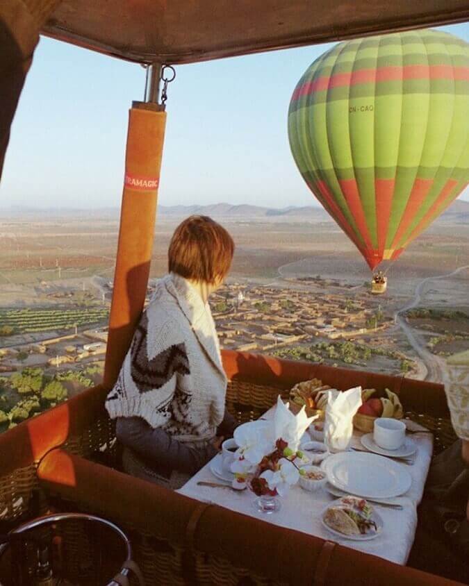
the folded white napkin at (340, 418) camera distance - 8 feet
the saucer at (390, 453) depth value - 8 feet
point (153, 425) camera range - 8 feet
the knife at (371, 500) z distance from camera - 7 feet
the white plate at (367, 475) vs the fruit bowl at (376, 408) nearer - the white plate
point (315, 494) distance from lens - 7 feet
